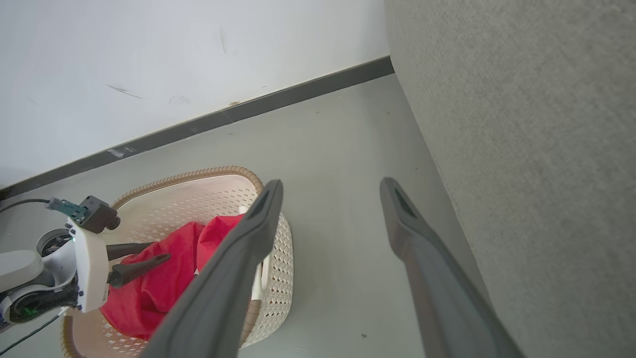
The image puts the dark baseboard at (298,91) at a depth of 55 cm.
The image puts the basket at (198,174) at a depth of 35 cm.
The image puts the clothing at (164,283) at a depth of 35 cm.
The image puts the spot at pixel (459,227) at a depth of 35 cm.
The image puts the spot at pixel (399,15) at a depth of 29 cm.
